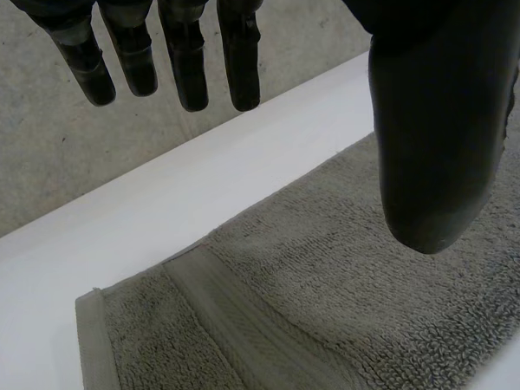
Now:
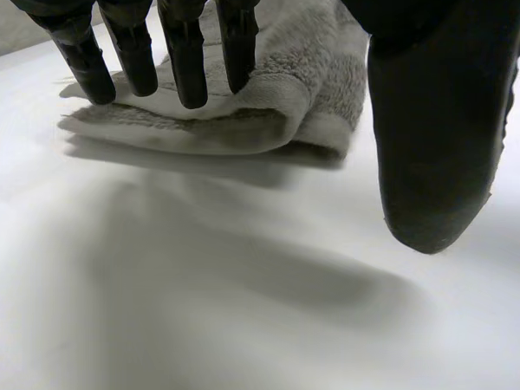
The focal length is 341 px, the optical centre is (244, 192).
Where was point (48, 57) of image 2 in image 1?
[286, 111]
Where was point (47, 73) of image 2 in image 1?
[295, 125]
